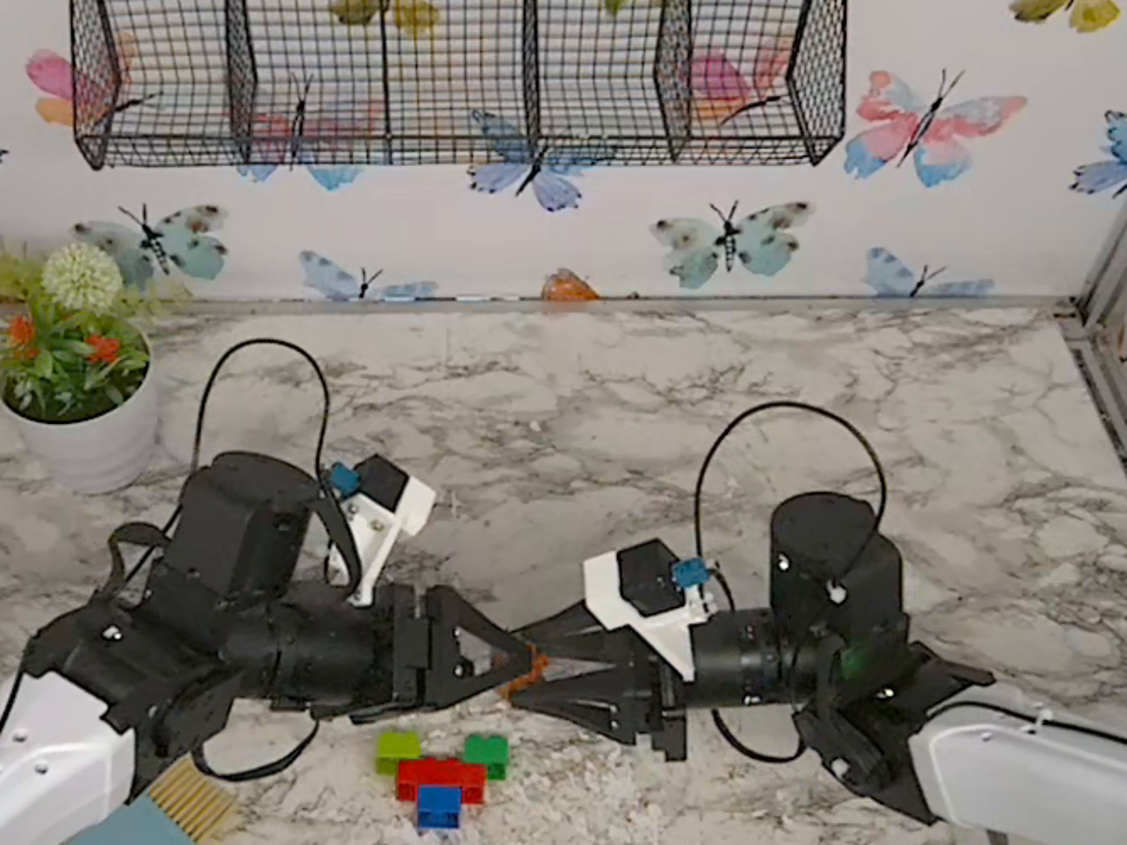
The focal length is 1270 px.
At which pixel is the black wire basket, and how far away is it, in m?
(490, 21), 0.991 m
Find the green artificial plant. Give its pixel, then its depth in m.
(71, 342), 0.993 m
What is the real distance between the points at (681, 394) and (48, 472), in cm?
57.0
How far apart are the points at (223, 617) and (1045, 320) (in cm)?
95.4
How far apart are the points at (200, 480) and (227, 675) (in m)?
0.094
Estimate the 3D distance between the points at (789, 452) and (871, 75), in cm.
33.1
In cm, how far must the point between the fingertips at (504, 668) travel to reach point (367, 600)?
10.3
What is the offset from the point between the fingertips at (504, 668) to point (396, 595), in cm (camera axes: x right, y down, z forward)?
-6.2, -5.3, -7.6
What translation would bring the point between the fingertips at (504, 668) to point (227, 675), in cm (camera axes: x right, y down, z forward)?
-14.1, -2.3, -14.0
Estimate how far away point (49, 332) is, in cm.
97.9
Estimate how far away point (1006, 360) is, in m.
1.197
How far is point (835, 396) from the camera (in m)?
1.174
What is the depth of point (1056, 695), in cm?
97.5
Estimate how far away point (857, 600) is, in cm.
66.1
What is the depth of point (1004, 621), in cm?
102.1
